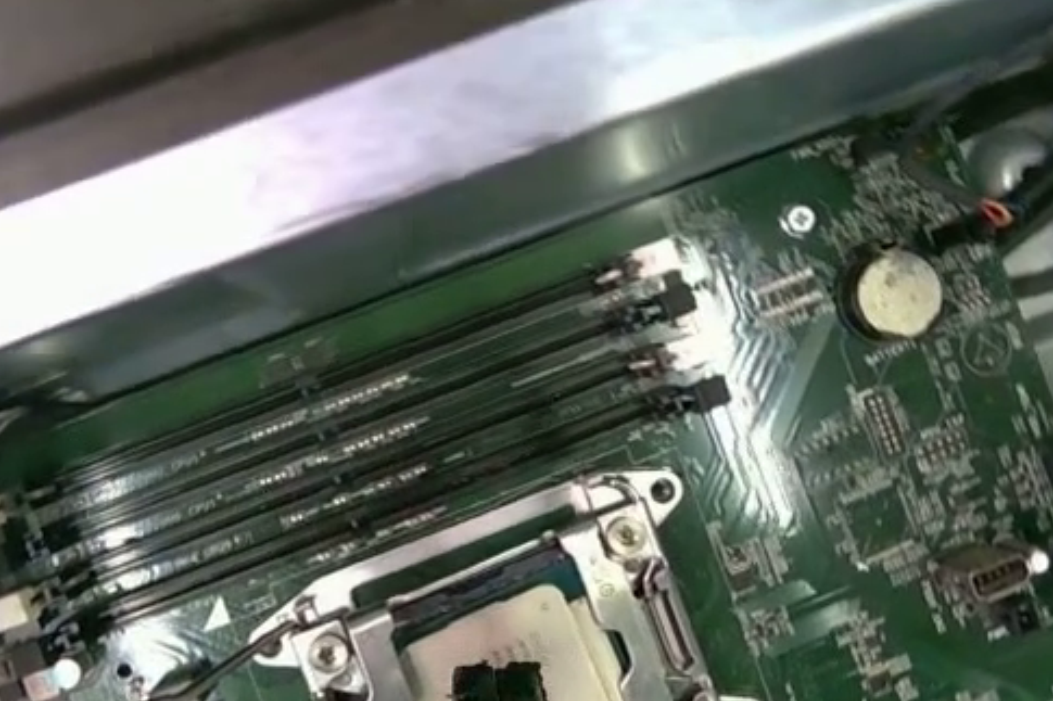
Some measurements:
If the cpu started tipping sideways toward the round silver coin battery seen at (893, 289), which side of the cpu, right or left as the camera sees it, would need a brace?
right

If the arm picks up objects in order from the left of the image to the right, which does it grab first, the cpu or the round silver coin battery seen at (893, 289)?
the cpu

